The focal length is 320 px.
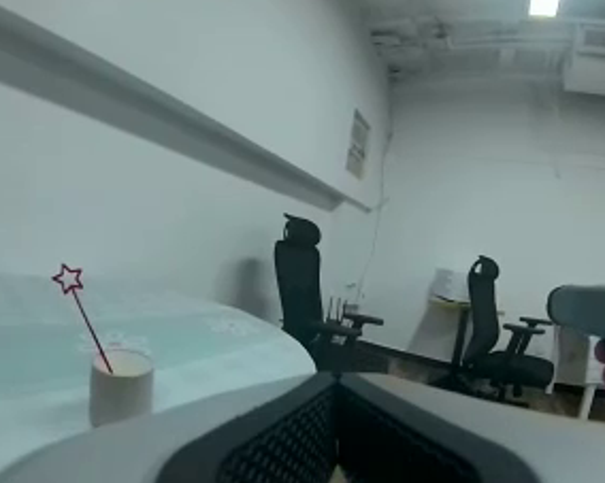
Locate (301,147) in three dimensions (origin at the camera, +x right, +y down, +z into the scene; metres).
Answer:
(-0.012, -0.586, 1.957)

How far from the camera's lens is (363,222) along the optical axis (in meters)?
3.19

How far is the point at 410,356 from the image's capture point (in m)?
2.96

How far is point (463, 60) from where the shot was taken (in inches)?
112.41

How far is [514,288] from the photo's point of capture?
2587 mm

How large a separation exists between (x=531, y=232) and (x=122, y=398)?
3227 mm

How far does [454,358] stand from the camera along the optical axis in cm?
255.9

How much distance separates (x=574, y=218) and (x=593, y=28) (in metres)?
1.70

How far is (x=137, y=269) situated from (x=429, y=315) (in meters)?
2.58

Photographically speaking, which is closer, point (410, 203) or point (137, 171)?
point (137, 171)

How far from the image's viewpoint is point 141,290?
111.5 cm

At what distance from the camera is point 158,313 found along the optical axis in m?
0.92

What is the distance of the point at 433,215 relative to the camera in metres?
3.01

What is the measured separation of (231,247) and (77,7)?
1312mm

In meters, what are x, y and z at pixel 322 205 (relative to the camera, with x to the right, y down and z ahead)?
(0.166, -0.302, 2.655)

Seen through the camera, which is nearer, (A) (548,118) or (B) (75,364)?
(B) (75,364)

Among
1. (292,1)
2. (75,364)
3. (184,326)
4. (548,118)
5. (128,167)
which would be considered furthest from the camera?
(548,118)

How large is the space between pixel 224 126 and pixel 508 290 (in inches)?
107.82

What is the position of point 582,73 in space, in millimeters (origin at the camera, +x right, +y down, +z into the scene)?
(2552, -1532, 2083)

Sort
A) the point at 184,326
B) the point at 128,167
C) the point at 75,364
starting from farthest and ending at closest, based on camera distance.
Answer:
the point at 128,167, the point at 184,326, the point at 75,364

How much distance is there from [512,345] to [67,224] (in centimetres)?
229.6

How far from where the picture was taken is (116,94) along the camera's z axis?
3.501 ft

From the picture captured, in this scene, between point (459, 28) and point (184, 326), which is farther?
point (459, 28)
